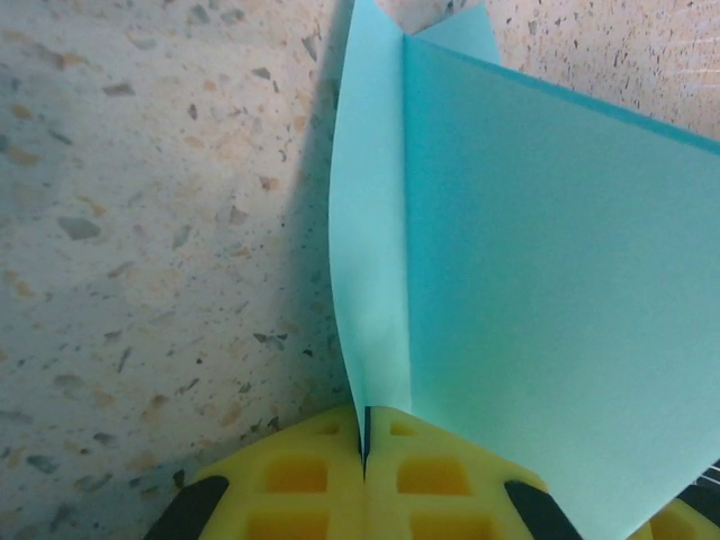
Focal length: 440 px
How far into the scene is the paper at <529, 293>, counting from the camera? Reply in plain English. The distance between the lens and the paper at <529, 293> is 3.1 inches.
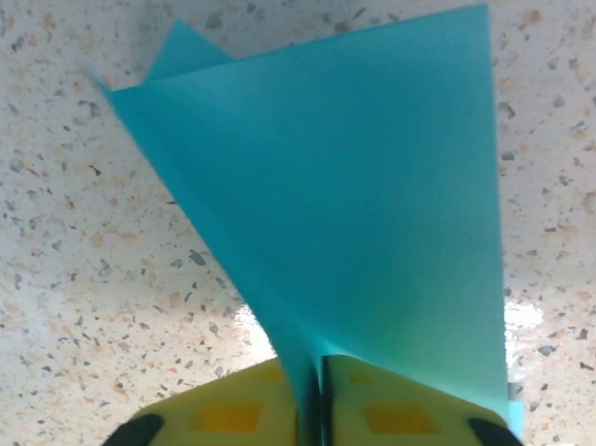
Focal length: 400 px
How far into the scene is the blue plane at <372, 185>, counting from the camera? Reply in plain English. The distance between the lens and the blue plane at <372, 185> is 3.8 inches.
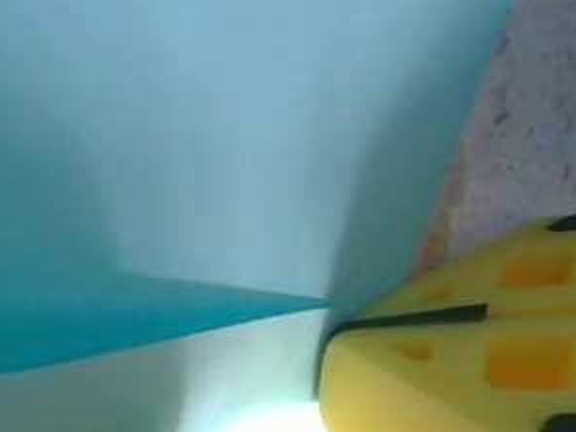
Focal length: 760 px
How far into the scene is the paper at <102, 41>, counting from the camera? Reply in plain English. The distance between the lens and the paper at <102, 41> is 2.8 inches.
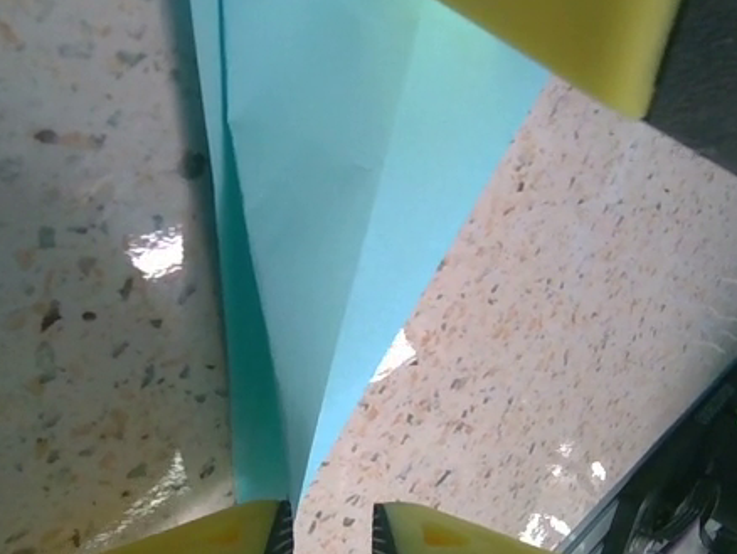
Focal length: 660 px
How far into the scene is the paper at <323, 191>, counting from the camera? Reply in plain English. The distance between the lens and the paper at <323, 191> is 3.6 inches.
